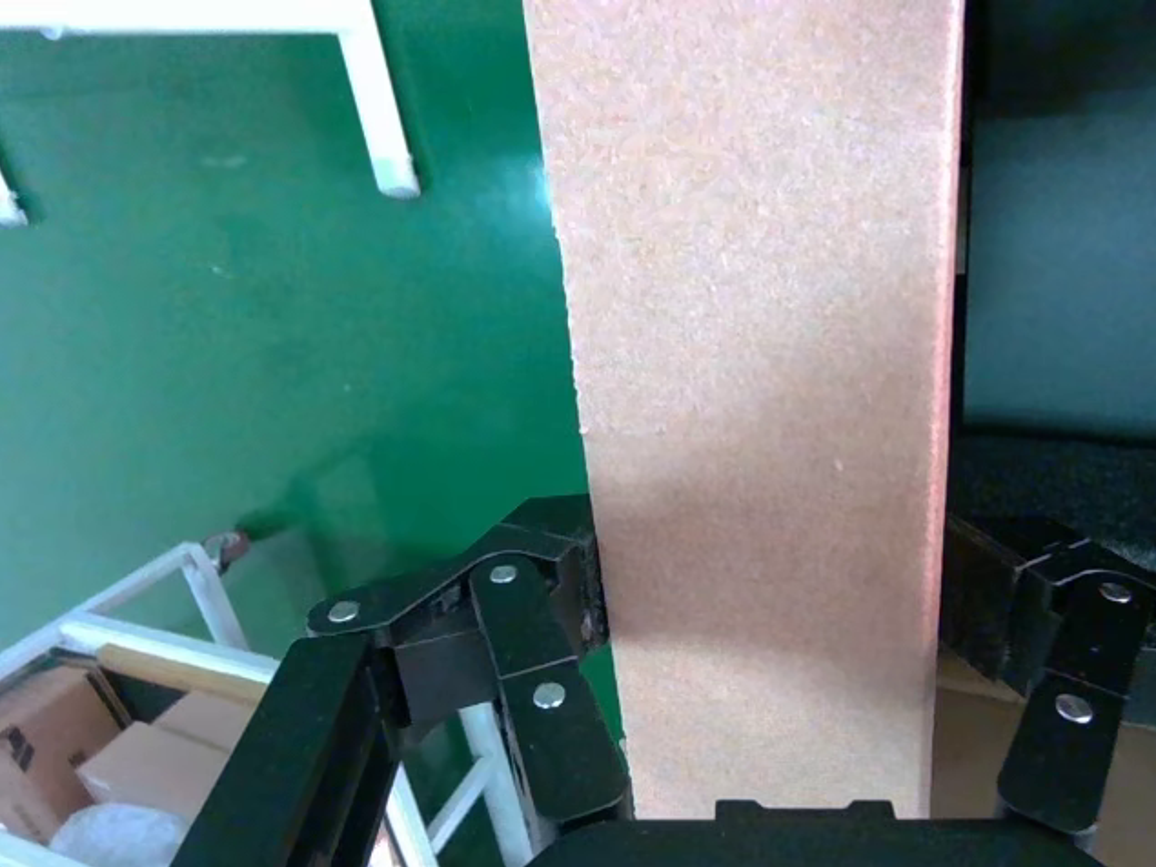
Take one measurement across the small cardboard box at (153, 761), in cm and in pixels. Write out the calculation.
True size ~ 10.4 cm
Endpoints: (138, 804), (165, 730)
Apparent size = sqrt((165 - 138)**2 + (804 - 730)**2) = 79 px
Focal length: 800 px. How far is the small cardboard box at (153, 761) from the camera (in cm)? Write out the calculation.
Depth = focal length * true size / apparent size = 800 * 10.4 / 79 = 105.3 cm
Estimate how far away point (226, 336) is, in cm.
128.1
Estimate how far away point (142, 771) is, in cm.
103.4
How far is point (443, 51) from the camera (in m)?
0.887
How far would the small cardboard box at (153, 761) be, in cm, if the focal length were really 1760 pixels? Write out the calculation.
Depth = focal length * true size / apparent size = 1760 * 10.4 / 79 = 231.7 cm
